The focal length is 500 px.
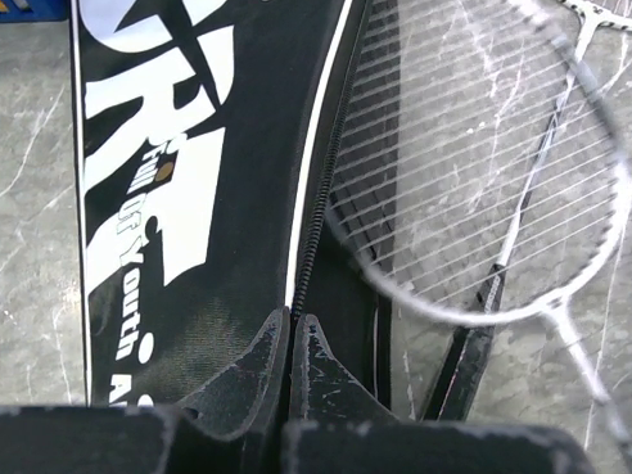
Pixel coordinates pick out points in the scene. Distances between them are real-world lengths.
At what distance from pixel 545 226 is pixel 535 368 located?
9.8 centimetres

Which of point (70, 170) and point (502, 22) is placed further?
point (502, 22)

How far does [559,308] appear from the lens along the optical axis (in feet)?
1.120

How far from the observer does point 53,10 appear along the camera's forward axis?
1.143 feet

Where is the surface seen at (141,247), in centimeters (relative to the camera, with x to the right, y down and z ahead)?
(-8.0, 0.5, 23.3)

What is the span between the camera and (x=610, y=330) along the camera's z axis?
0.340m

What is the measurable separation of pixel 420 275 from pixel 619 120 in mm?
192

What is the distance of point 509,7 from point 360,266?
230mm

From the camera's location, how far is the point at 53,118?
0.347 m

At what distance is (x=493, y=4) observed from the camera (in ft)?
1.259

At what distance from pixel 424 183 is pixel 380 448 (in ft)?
1.094

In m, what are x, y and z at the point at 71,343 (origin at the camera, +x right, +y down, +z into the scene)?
(-0.157, 0.069, 0.319)

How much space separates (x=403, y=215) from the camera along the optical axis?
0.348 metres

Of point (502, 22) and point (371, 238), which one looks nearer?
point (371, 238)

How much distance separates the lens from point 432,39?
375 mm

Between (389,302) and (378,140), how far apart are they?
4.47 inches

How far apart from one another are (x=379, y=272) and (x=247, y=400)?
262 millimetres

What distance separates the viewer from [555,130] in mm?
366

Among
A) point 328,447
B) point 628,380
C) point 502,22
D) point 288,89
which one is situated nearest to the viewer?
point 328,447

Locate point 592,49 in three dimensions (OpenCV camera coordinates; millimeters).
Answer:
(208, -141, 381)

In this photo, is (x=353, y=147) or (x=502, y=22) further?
(x=502, y=22)

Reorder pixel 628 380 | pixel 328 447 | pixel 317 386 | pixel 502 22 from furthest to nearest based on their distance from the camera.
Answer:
pixel 502 22 > pixel 628 380 > pixel 317 386 > pixel 328 447

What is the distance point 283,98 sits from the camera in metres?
0.202
